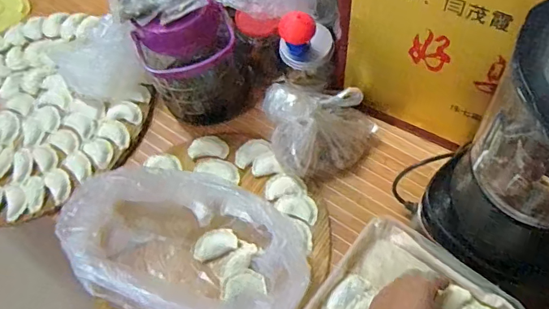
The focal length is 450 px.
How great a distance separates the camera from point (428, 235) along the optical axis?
625mm

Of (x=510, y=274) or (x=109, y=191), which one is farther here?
(x=109, y=191)

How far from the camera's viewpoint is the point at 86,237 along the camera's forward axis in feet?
2.110

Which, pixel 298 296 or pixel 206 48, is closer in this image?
pixel 298 296

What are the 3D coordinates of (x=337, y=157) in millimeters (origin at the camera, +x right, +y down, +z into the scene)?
(102, 4, 708)

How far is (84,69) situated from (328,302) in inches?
23.14

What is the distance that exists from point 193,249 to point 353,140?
0.295 m

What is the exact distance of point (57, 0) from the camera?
107.3 centimetres

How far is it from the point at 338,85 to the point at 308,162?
154mm

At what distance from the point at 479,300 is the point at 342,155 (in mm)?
282

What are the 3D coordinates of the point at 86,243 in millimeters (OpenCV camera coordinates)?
(-251, 119, 644)

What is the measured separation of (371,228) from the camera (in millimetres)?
596

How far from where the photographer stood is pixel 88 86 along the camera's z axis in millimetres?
827

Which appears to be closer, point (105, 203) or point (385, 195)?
point (105, 203)

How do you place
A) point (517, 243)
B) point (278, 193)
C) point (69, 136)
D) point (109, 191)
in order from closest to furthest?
1. point (517, 243)
2. point (109, 191)
3. point (278, 193)
4. point (69, 136)

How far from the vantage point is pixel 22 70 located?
91.4cm

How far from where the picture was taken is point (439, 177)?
0.593m

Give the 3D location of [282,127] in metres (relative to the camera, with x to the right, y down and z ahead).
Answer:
(0.015, -0.041, 0.667)

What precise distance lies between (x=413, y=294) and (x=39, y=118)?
0.714 metres

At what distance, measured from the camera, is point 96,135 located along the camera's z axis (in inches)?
32.03

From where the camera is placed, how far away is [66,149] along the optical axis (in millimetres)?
810

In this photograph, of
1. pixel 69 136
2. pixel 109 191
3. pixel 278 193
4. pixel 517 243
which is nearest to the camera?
pixel 517 243

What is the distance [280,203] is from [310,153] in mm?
92
